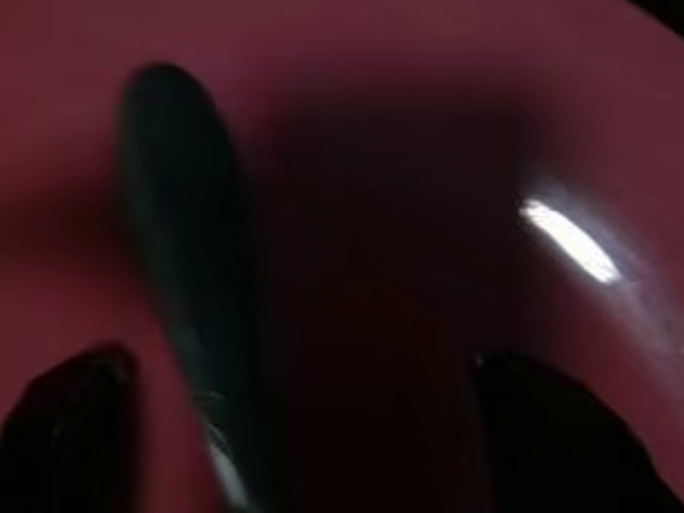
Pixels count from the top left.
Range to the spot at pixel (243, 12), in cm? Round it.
Around 12 cm.
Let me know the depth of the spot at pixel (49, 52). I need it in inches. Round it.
Its depth is about 5 in.
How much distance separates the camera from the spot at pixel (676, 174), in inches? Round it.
The depth is 6 in.
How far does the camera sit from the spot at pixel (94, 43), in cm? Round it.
12 cm from the camera.
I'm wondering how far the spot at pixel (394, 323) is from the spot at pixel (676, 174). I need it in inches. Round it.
Roughly 2 in in a straight line.
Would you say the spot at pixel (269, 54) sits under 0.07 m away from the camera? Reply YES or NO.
NO.
